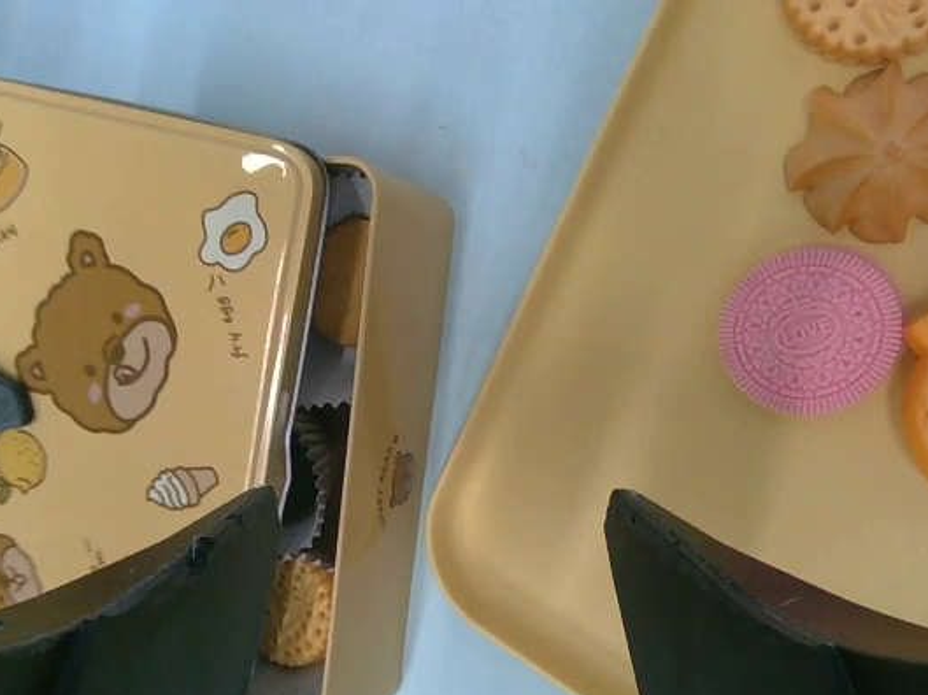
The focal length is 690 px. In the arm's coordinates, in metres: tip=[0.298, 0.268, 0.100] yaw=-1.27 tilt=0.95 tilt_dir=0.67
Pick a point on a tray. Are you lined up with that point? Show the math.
Tray: at (607, 394)
Spot straight below the gripper: (557, 473)
Offset right in the image ≈ 0.017 m
Offset up in the image ≈ 0.025 m
Image right, in the arm's axes = (cos(yaw), sin(yaw)) = (cos(-1.27), sin(-1.27)) = (0.296, -0.955)
Image up, in the arm's axes = (-sin(yaw), cos(yaw)) = (0.955, 0.296)
Move = offset right × image right + offset up × image up = 0.017 × (0.296, -0.955) + 0.025 × (0.955, 0.296) = (0.029, -0.009) m
Goal = tip + move = (0.298, 0.268) + (0.029, -0.009) = (0.327, 0.259) m
Length of the move = √(0.029² + (-0.009)²) = 0.030 m
Lined up (within 0.02 m)? 0.030 ≥ 0.02, so no
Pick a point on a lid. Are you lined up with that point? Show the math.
Lid: at (125, 253)
Spot straight below the gripper: (557, 473)
Offset right in the image ≈ -0.099 m
Offset up in the image ≈ 0.065 m
Image right, in the arm's axes = (cos(yaw), sin(yaw)) = (cos(-1.27), sin(-1.27)) = (0.296, -0.955)
Image up, in the arm's axes = (-sin(yaw), cos(yaw)) = (0.955, 0.296)
Move = offset right × image right + offset up × image up = -0.099 × (0.296, -0.955) + 0.065 × (0.955, 0.296) = (0.033, 0.114) m
Goal = tip + move = (0.298, 0.268) + (0.033, 0.114) = (0.331, 0.382) m
Length of the move = √(0.033² + 0.114²) = 0.119 m
Lined up (within 0.02 m)? 0.119 ≥ 0.02, so no
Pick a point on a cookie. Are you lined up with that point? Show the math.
Cookie: at (295, 630)
Spot straight below the gripper: (557, 473)
Offset right in the image ≈ -0.098 m
Offset up in the image ≈ -0.063 m
Image right, in the arm's axes = (cos(yaw), sin(yaw)) = (cos(-1.27), sin(-1.27)) = (0.296, -0.955)
Image up, in the arm's axes = (-sin(yaw), cos(yaw)) = (0.955, 0.296)
Move = offset right × image right + offset up × image up = -0.098 × (0.296, -0.955) + (-0.063) × (0.955, 0.296) = (-0.089, 0.075) m
Goal = tip + move = (0.298, 0.268) + (-0.089, 0.075) = (0.209, 0.343) m
Length of the move = √((-0.089)² + 0.075²) = 0.116 m
Lined up (within 0.02 m)? 0.116 ≥ 0.02, so no
